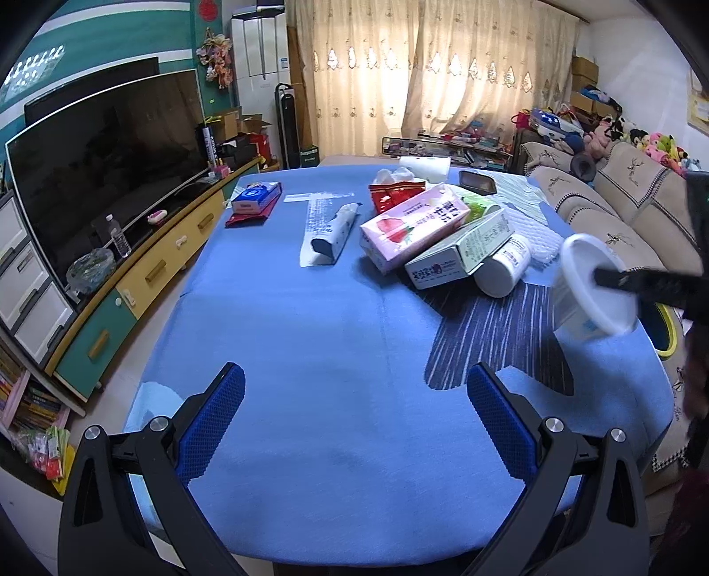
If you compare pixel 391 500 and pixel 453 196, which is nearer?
pixel 391 500

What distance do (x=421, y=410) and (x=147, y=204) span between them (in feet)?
5.946

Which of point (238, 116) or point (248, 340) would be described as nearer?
point (248, 340)

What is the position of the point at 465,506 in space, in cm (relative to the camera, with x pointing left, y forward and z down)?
(-7.6, 12.8, 14.4)

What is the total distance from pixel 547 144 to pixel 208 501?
2.655 metres

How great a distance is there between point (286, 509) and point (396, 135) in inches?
119.39

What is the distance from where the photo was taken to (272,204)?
0.425 m

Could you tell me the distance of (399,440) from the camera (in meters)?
0.170

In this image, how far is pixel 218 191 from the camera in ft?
5.181

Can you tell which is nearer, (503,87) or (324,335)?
(324,335)

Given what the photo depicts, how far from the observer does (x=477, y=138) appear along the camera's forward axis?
2.193 meters

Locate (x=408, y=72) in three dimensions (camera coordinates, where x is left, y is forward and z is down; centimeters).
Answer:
(-56.0, 203.6, -220.7)

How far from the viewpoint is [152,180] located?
49.54 inches

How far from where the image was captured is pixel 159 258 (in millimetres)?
1198

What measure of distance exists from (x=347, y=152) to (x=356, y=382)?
2.950 m

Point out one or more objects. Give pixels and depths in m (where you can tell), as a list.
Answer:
- table (309, 332): 0.242 m
- sofa (620, 213)
- red wrapper (394, 195): 0.314 m
- blue-and-red packet (254, 202): 0.386 m
- white box (461, 253): 0.212 m
- white bottle (505, 266): 0.233 m

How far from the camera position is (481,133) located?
222.2 centimetres

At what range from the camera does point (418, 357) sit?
21.9cm
